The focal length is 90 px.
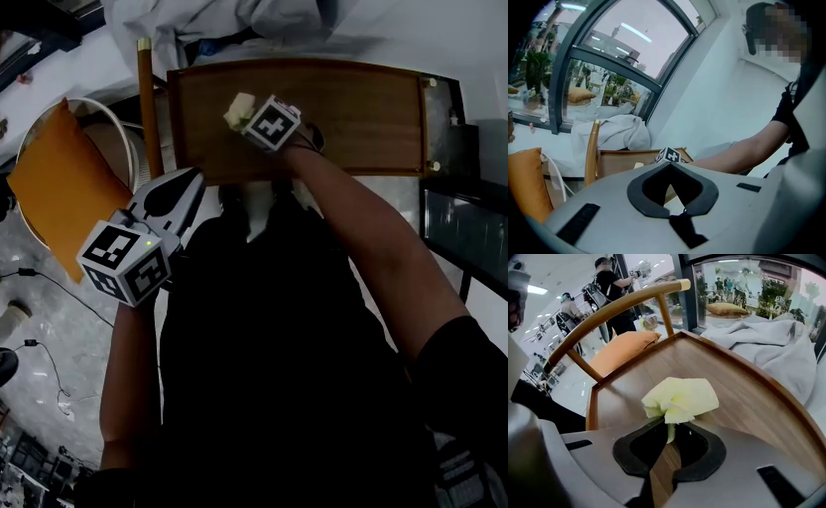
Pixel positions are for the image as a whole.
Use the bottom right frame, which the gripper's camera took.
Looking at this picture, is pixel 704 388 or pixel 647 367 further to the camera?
pixel 647 367

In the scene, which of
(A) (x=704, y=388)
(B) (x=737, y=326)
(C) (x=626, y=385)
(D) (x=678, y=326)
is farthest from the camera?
(D) (x=678, y=326)

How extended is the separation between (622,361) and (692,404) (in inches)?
18.76

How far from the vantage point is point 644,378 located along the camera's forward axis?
172mm

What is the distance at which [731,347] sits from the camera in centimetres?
33.4

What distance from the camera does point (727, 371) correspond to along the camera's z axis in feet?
0.412

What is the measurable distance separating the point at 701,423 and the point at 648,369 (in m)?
0.142

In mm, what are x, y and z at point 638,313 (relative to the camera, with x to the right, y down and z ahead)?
(-692, -1559, 1670)

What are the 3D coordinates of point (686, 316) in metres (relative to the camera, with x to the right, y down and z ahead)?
(0.161, -0.551, 0.625)

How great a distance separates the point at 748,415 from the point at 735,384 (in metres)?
0.048

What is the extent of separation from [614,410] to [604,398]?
0.048 m

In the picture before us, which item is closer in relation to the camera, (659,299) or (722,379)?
(722,379)

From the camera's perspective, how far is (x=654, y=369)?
6.96 inches

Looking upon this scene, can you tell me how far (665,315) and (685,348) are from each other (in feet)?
0.312

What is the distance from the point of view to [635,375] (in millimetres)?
184

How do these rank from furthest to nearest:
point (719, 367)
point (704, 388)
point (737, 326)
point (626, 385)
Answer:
point (737, 326) → point (626, 385) → point (719, 367) → point (704, 388)

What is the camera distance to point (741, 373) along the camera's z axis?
0.114m

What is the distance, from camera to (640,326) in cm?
104.3

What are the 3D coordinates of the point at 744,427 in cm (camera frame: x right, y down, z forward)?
(9.3, 5.9, 7.8)

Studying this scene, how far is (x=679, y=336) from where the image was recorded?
21.5 cm

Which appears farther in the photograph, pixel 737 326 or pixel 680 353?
pixel 737 326

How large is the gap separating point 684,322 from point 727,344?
0.518m

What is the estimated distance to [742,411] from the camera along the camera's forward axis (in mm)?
89
